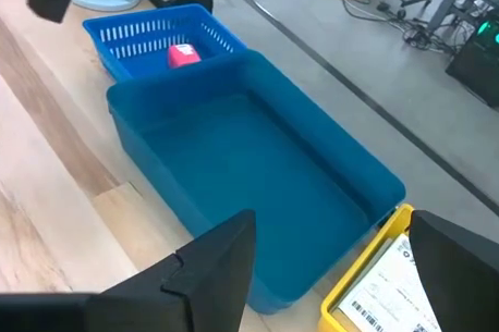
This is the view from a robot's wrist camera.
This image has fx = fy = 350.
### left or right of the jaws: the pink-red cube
left

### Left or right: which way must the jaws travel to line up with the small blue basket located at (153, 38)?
left

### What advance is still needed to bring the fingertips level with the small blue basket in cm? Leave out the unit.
37.8

